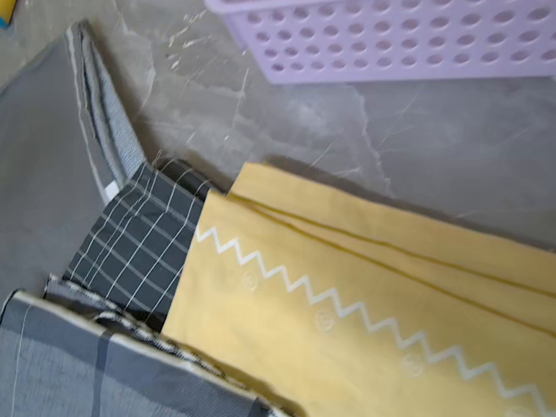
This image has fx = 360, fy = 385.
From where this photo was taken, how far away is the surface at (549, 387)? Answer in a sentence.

Its depth is about 169 millimetres.

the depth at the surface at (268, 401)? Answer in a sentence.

The depth is 204 millimetres.

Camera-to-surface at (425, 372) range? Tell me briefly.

Roughly 186 millimetres.

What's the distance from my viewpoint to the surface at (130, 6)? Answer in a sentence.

I'd estimate 379 millimetres.

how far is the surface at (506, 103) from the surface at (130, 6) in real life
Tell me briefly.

Roughly 354 millimetres.

